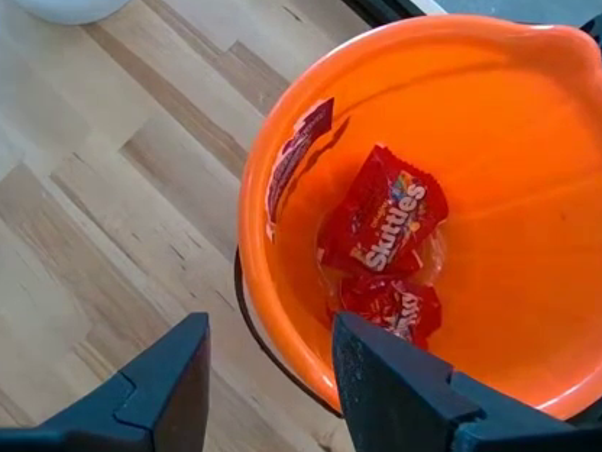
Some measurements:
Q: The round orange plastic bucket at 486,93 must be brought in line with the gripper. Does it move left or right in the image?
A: left
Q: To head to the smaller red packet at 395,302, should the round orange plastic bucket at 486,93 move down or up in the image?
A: down
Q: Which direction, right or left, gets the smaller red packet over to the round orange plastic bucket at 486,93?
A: right
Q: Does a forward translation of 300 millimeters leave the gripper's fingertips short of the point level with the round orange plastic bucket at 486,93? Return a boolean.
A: false
